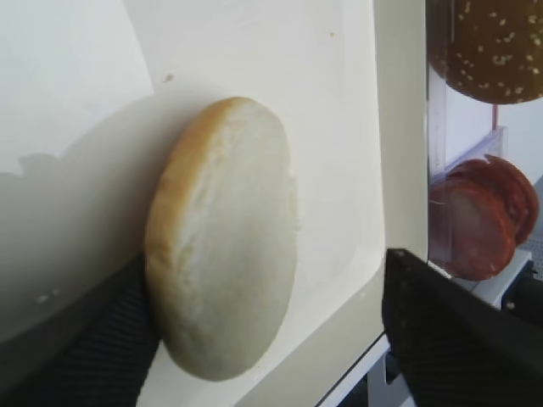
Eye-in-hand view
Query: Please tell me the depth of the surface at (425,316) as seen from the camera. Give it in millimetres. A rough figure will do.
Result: 93 millimeters.
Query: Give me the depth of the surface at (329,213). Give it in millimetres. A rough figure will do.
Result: 219 millimeters.
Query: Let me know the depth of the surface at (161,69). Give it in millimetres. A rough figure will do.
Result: 138 millimeters.
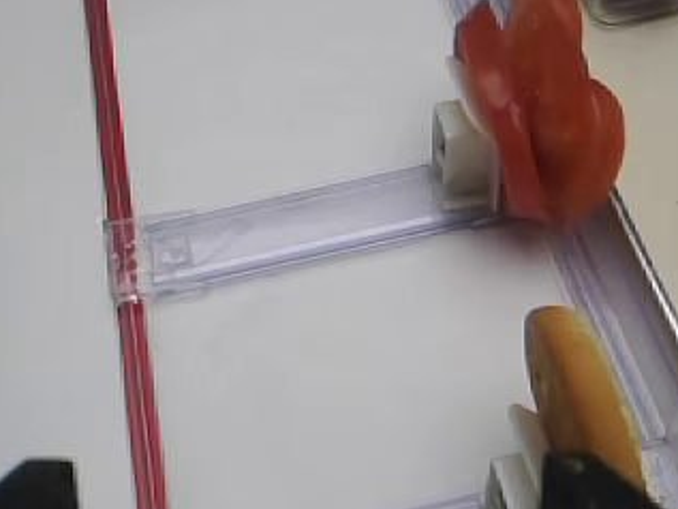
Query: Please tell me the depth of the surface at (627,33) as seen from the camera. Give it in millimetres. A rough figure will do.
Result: 462 millimeters.
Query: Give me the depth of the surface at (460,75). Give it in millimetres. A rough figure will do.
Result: 384 millimeters.
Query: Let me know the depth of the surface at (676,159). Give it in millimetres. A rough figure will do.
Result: 420 millimeters.
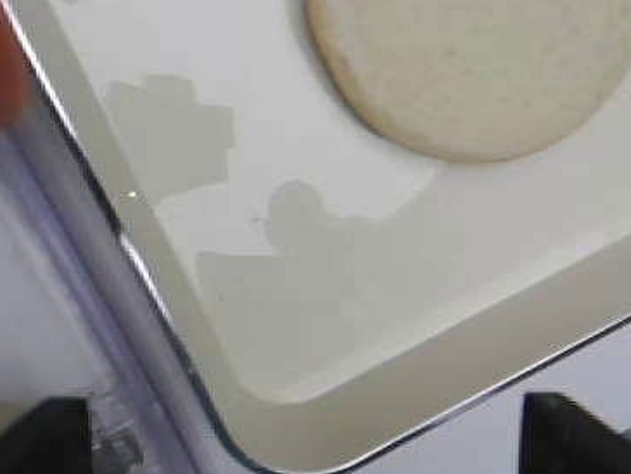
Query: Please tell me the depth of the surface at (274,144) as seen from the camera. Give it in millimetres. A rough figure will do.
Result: 219 millimeters.
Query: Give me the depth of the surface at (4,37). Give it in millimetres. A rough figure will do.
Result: 140 millimeters.
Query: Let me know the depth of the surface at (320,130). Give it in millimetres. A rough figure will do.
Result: 222 millimeters.
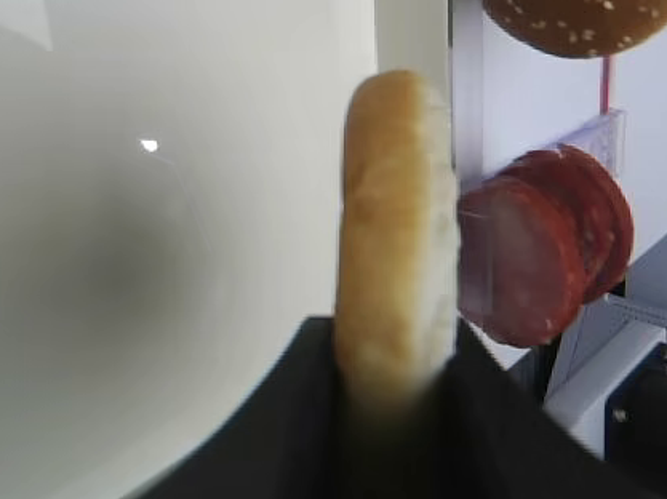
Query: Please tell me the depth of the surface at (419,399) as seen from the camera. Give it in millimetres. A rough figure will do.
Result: 103 millimeters.
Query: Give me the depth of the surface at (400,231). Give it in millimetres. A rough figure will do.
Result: 102 millimeters.
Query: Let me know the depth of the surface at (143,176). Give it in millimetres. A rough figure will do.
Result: 207 millimeters.
